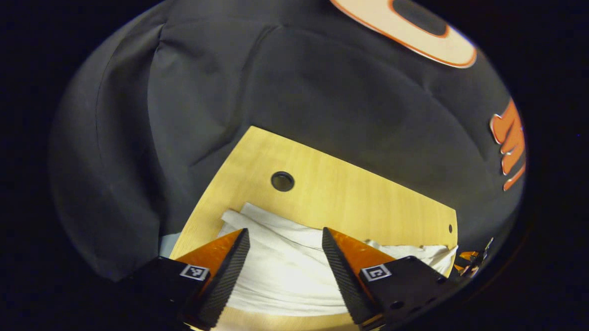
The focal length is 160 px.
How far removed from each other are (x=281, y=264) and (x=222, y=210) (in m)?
0.163

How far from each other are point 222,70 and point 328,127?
26.8cm

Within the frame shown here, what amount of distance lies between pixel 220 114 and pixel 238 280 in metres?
0.386

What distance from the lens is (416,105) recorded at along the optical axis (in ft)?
0.705

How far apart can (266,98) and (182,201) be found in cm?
48.4

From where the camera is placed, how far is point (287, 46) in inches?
7.78

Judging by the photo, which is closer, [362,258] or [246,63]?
[362,258]

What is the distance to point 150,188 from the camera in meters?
0.340

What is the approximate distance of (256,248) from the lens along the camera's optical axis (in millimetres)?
247

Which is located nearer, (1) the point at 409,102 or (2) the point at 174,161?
(1) the point at 409,102

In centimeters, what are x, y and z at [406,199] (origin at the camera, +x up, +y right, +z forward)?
(-12.9, 37.5, 42.7)

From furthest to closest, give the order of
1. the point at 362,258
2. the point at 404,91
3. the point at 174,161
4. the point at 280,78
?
the point at 174,161 → the point at 280,78 → the point at 404,91 → the point at 362,258

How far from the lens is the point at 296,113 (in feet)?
1.111

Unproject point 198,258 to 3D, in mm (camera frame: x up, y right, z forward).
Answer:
(-72, -63, 75)

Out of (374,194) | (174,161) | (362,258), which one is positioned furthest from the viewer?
(374,194)

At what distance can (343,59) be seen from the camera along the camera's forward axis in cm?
19.8

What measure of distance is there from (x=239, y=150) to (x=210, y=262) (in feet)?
1.084

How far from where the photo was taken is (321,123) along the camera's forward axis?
1.135ft

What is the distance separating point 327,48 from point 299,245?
1.316ft

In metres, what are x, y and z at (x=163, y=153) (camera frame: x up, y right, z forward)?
(0.033, -0.326, 0.301)

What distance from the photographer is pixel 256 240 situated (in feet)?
0.842

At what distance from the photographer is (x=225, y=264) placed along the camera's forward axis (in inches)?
2.98
